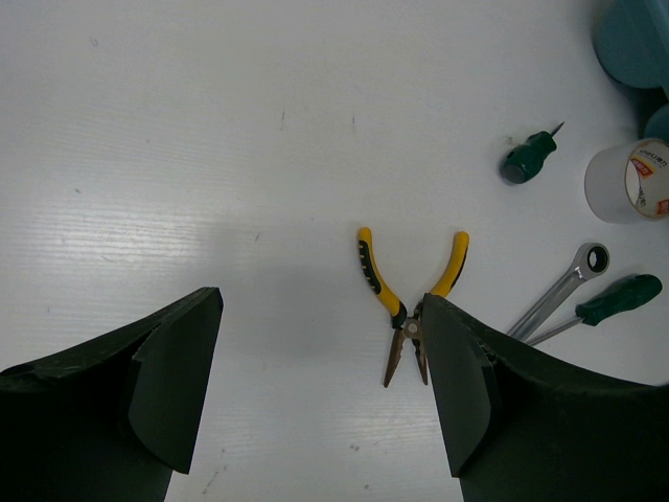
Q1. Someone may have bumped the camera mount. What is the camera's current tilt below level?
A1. ~74 degrees

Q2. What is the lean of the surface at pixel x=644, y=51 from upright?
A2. ~20 degrees

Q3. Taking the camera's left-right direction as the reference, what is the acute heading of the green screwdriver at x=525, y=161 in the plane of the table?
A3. ~45 degrees

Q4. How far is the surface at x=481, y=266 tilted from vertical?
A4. ~90 degrees

